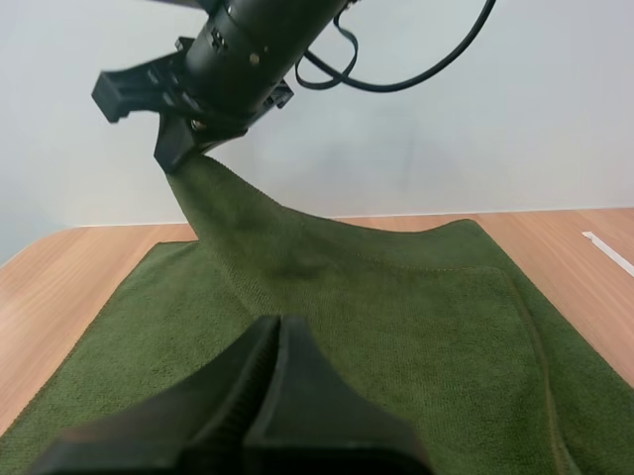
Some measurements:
**Question:** Compared with the towel located at [396, 327], is the point at [582, 219] closer to the camera?
**Answer:** no

**Question:** Find how much deeper the point at [65, 135] is than the point at [419, 368] in this image.
**Answer:** 161 mm

**Question:** which one closer to camera, the point at [100, 414] or the point at [469, 324]?
**Answer:** the point at [100, 414]

**Question:** Estimate the camera's range to the point at [568, 211].
**Answer:** 487 mm

